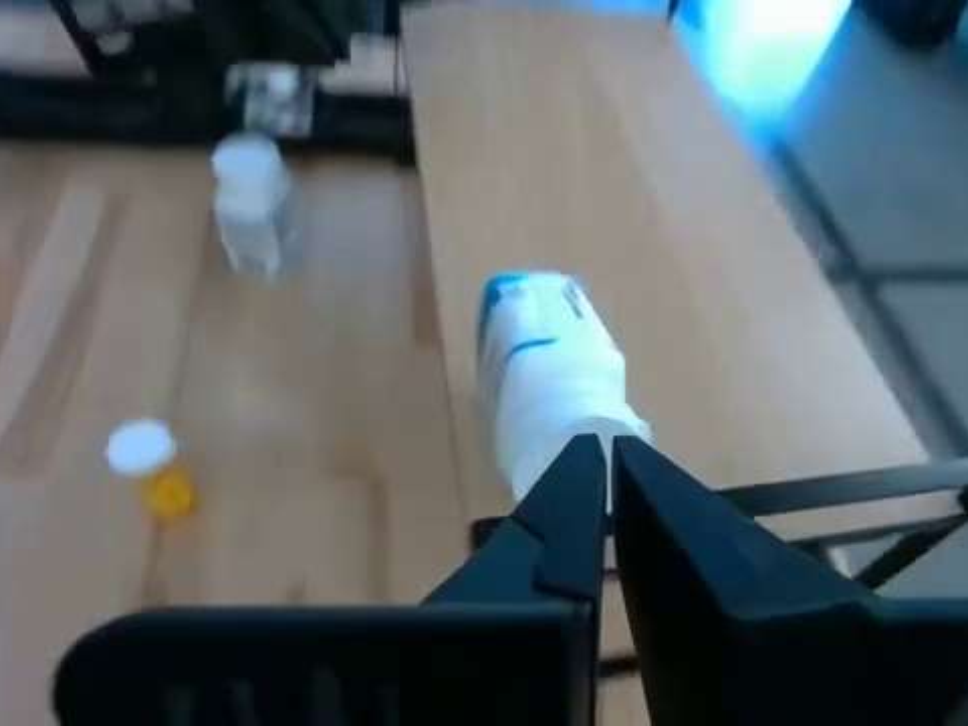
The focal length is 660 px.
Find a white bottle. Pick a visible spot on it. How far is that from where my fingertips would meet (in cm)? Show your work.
Where the fingertips would meet: pixel (619, 472), depth ≈ 10.9 cm
White bottle: pixel (253, 180), depth ≈ 39.6 cm
Forward = object depth - fingertip depth = 39.6 - 10.9 = 28.7 cm
Right of the fingertips ≈ -19.3 cm
Down from the fingertips ≈ -12.7 cm
Straight-line distance = √(forward² + right² + down²) = √(28.7² + (-19.3)² + (-12.7)²) = 36.8 cm
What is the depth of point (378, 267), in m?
0.475
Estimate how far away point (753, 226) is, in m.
0.345
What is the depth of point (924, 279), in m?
1.961
